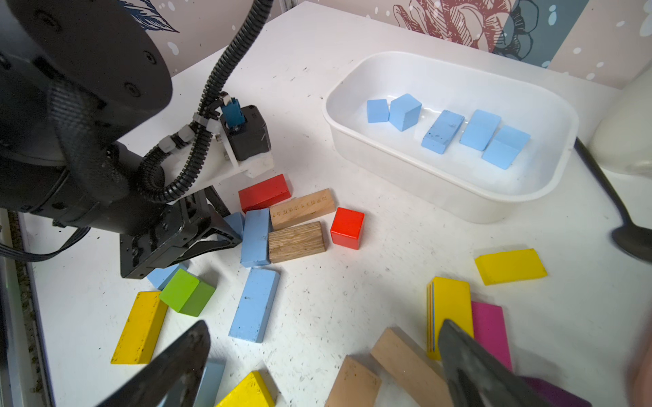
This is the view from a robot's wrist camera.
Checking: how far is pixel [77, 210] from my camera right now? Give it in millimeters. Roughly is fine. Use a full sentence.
Measured from the camera, pixel [77, 210] is 138 millimetres away.
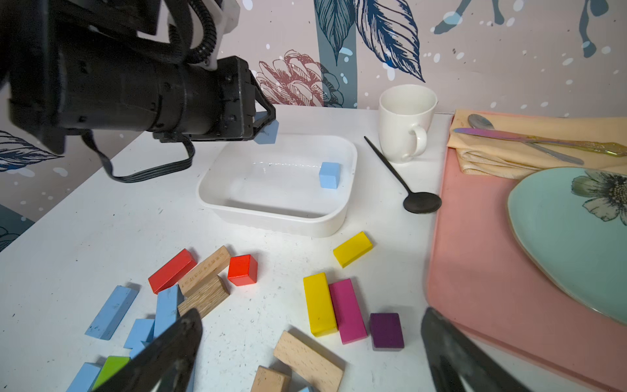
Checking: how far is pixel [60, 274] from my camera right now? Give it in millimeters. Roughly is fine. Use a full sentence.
Measured from the camera, pixel [60, 274] is 371 millimetres away.
